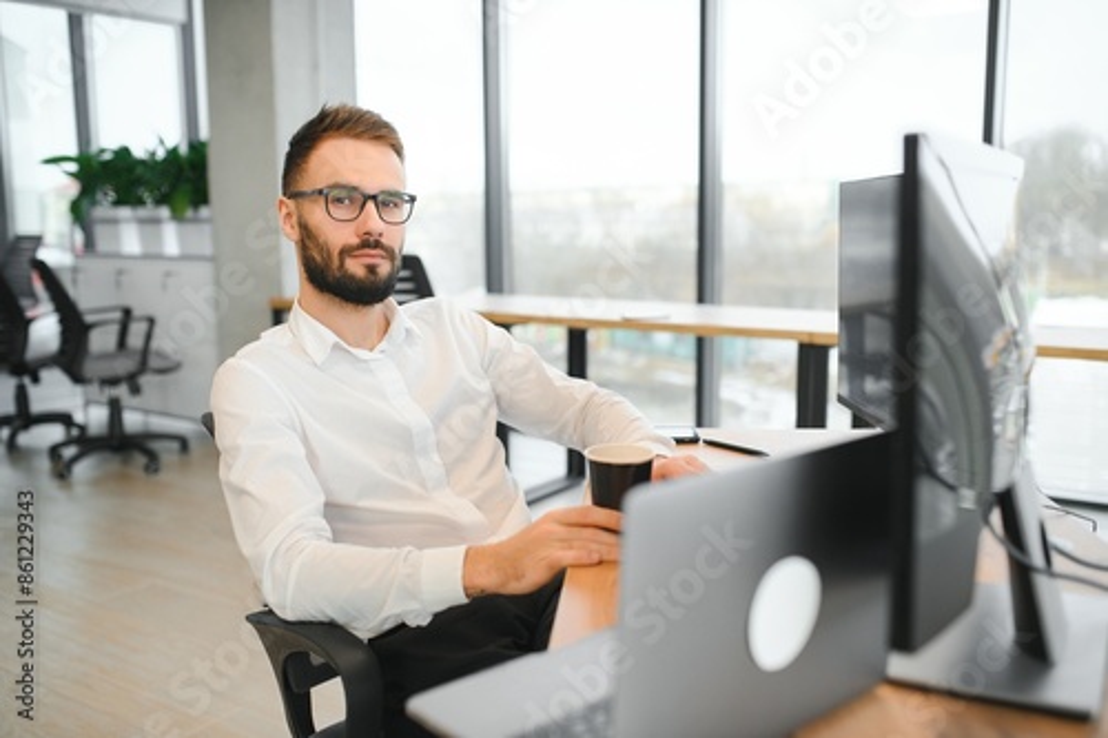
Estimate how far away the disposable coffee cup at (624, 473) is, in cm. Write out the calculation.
Endpoints: (585, 455), (655, 455)
Actual size ≈ 8.4 cm
Size in pixels = 655 - 585 = 70 px
Focal length ≈ 910 px
Depth = focal length * actual size / size in pixels = 910 * 8.4 / 70 = 109.2 cm
